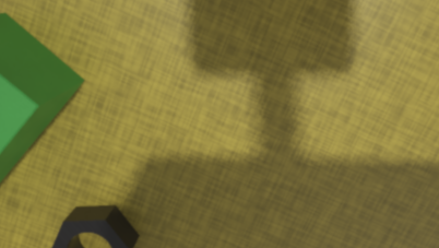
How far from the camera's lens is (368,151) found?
0.25m

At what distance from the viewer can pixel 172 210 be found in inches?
10.41

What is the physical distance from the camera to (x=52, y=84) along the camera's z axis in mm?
225

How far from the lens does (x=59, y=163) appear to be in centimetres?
26.4
